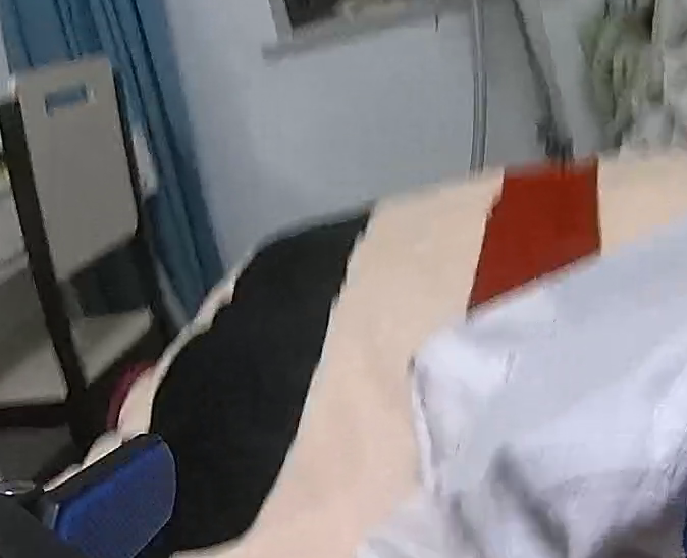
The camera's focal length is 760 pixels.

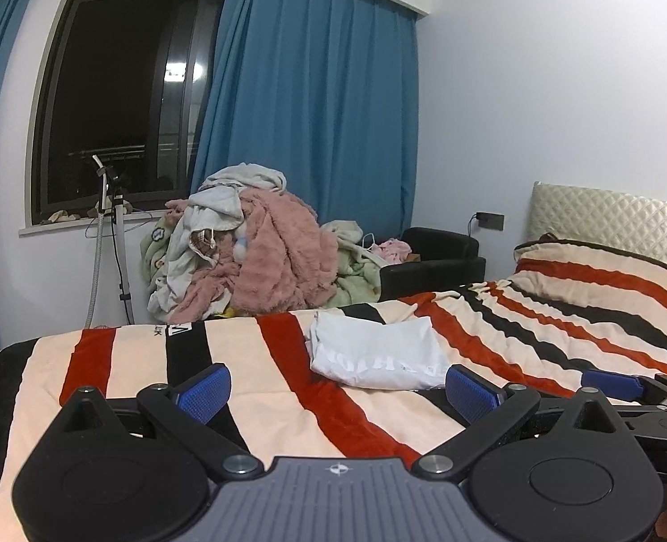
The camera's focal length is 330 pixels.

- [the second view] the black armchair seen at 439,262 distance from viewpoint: 1.6 m.
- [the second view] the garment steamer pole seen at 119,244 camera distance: 1.3 m.
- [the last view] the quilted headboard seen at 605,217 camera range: 1.1 m.
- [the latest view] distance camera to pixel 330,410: 0.5 m.
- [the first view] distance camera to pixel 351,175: 1.9 m.
